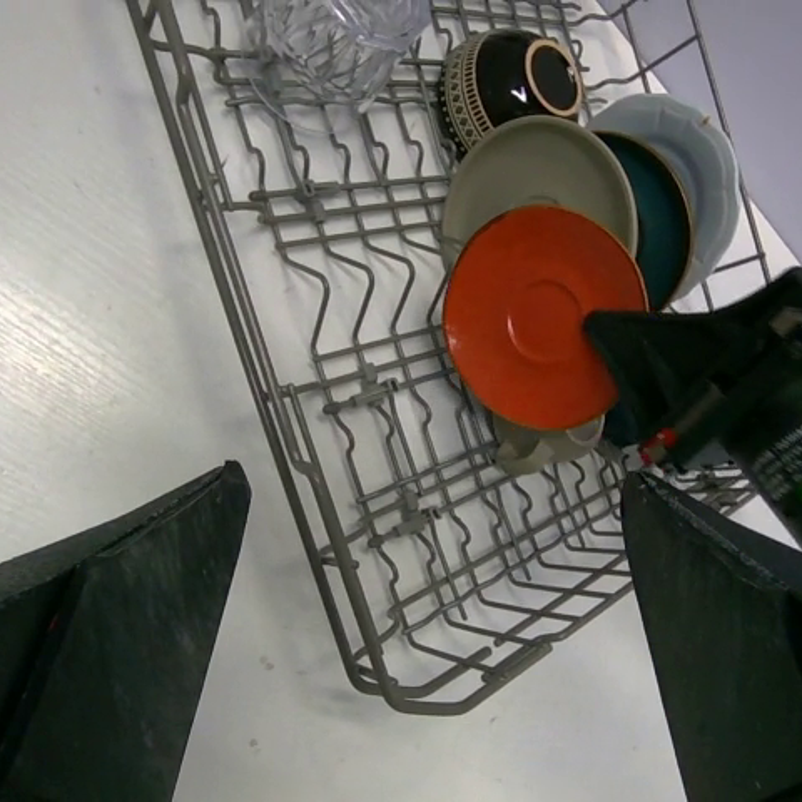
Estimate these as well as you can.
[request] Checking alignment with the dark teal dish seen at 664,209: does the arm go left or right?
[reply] Right.
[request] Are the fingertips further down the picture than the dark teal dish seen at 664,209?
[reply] Yes.
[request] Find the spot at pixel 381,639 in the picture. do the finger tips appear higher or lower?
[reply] Higher.
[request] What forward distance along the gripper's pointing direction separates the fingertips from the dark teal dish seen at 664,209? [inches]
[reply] Roughly 11.0 inches.
